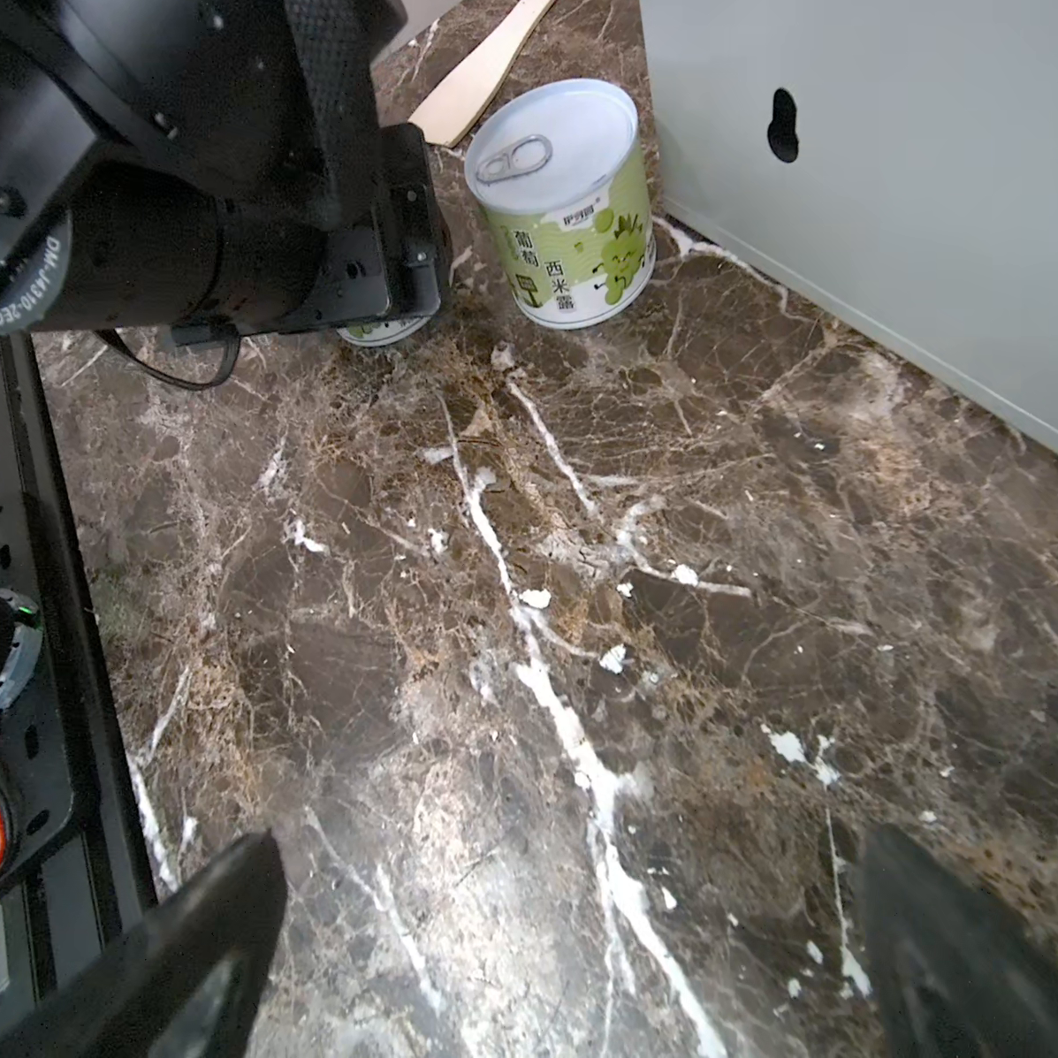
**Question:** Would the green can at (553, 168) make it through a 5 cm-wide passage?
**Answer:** No

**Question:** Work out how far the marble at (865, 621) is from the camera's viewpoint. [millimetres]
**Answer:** ~199 mm

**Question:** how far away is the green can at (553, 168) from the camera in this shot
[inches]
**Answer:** ~9.5 in

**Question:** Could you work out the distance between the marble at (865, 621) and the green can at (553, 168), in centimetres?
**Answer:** ~20.1 cm

